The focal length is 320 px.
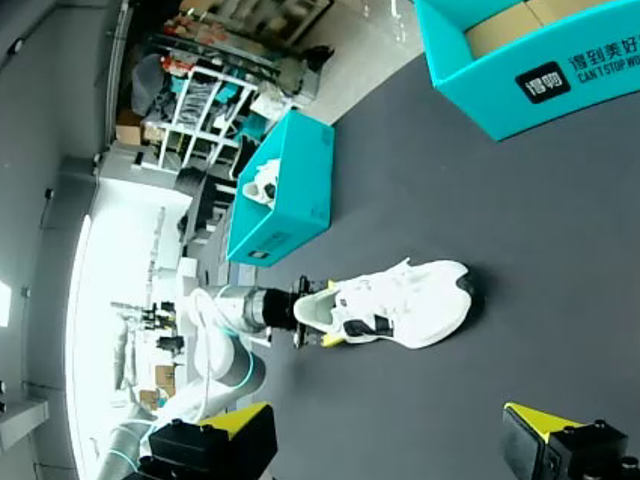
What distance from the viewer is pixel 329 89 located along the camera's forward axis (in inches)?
120.67

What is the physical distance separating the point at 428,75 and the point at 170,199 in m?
4.854

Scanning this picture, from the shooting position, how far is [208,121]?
3.923 m

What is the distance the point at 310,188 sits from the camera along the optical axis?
72.0cm

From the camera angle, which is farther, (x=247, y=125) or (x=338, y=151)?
(x=247, y=125)

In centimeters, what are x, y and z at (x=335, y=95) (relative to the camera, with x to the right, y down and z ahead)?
(8.3, -142.5, 289.1)

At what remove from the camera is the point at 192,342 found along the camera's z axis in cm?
222.2

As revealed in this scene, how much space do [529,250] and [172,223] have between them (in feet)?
16.293

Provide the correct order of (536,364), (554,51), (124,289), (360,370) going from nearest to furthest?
(554,51) < (536,364) < (360,370) < (124,289)

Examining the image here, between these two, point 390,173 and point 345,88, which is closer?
point 390,173

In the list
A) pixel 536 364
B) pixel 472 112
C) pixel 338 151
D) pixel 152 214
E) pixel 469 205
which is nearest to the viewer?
pixel 536 364

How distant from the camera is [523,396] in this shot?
26.6cm

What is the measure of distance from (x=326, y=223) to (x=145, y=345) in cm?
440.4

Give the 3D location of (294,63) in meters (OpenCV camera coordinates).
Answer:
(-0.400, -2.073, 3.319)

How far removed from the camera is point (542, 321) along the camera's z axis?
274 mm

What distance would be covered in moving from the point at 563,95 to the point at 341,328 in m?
0.452

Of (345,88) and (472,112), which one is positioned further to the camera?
(345,88)

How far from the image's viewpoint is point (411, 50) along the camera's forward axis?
2020 mm

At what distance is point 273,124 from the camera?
3930 millimetres

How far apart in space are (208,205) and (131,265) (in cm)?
158.1

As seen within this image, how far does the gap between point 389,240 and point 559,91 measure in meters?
0.358

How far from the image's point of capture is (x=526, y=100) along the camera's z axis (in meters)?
0.295

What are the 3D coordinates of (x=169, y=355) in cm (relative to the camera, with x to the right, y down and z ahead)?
(-230.1, 155.6, 407.7)
